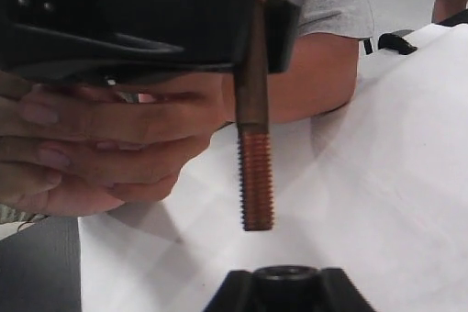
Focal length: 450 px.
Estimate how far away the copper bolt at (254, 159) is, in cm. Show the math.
Real size ~ 5.2 cm
Opposite edges: (249, 34), (257, 231)
Size in pixels = sqrt((257 - 249)**2 + (231 - 34)**2) = 197 px
Distance from the camera = focal length * real size / size in pixels = 450 * 5.2 / 197 = 11.9 cm
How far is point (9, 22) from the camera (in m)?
0.12
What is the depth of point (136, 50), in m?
0.12
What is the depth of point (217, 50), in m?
0.11
